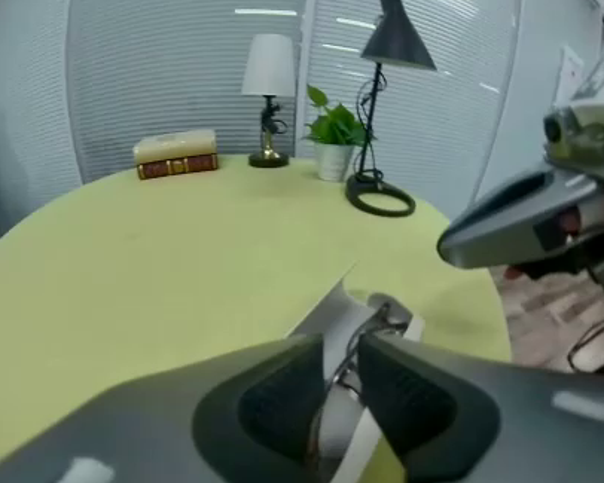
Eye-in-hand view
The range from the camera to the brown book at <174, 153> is 53.4 centimeters.
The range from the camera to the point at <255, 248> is 30.4 centimeters.
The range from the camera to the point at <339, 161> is 51.2 centimeters.
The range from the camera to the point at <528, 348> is 72.9 centimeters.
